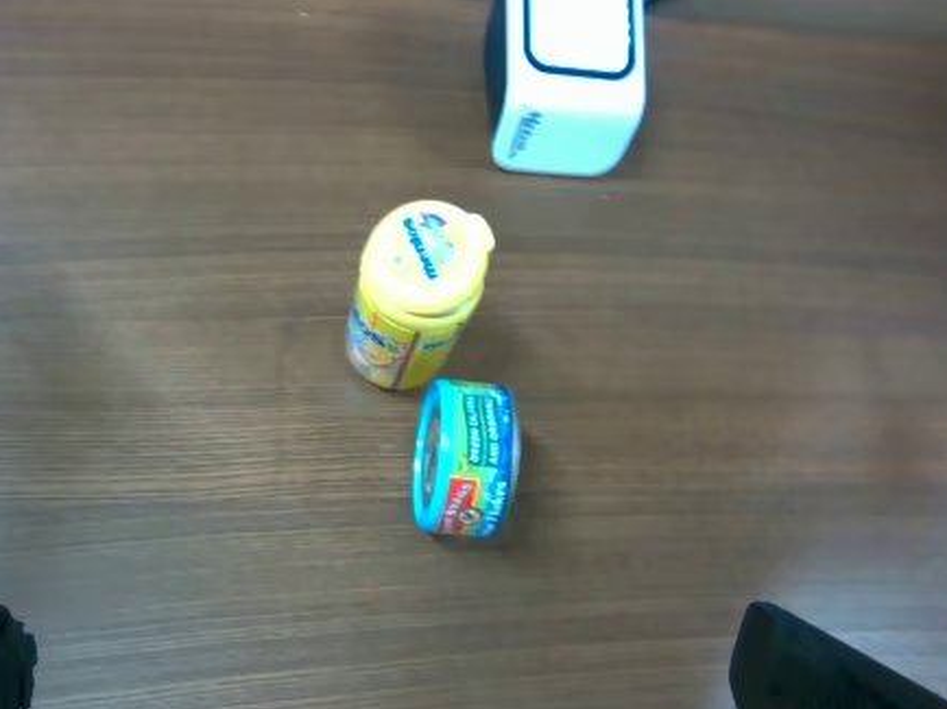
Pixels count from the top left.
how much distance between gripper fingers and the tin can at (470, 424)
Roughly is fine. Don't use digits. Twenty-two centimetres
